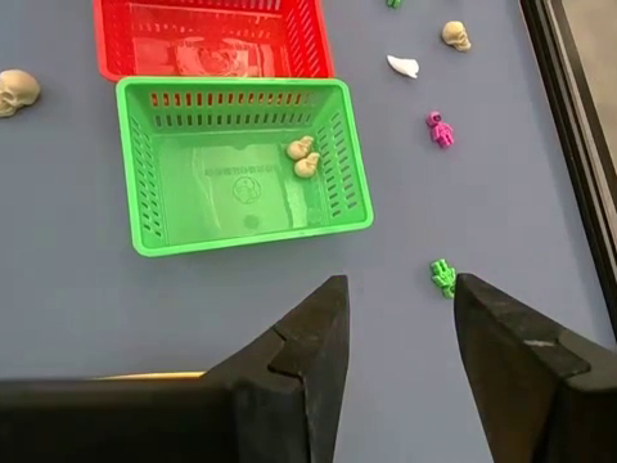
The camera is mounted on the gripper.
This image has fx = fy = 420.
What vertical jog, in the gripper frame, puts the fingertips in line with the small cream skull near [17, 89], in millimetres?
It's 48 millimetres up.

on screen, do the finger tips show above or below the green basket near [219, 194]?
In the frame, the finger tips are below the green basket near [219, 194].

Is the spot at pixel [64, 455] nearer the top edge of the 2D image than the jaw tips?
No.

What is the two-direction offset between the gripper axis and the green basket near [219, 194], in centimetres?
The gripper should go 11.8 centimetres left and 2.9 centimetres down.

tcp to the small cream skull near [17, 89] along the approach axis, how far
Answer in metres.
0.188 metres.

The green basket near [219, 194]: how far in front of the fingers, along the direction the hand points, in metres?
0.209 metres in the pointing direction.

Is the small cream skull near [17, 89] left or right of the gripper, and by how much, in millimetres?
Around 235 millimetres left.

